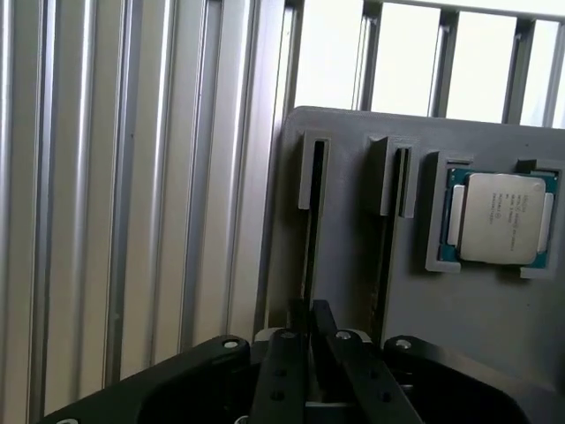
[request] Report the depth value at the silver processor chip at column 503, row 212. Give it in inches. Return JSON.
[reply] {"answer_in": 6.4}
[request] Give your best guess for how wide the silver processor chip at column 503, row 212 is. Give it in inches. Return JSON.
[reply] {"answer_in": 1.5}
